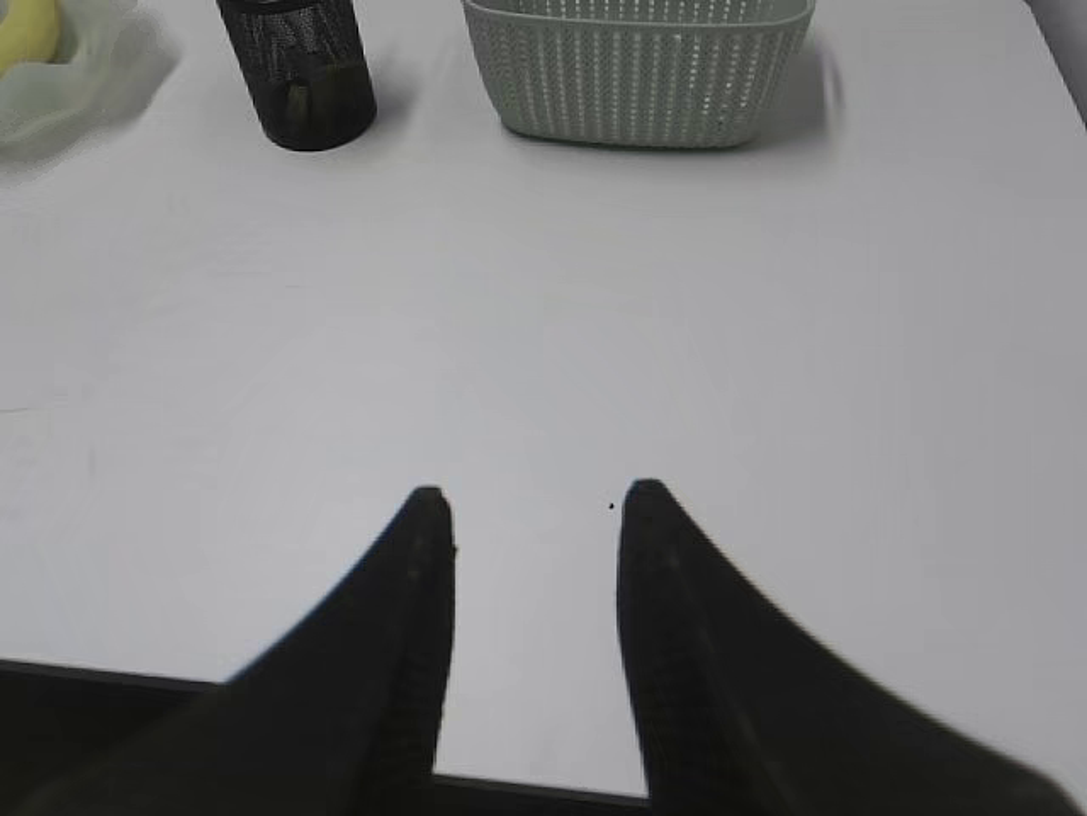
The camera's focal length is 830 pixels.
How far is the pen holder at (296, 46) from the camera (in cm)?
49.4
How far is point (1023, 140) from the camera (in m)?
0.504
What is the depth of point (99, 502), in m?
0.381
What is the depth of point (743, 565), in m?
0.348
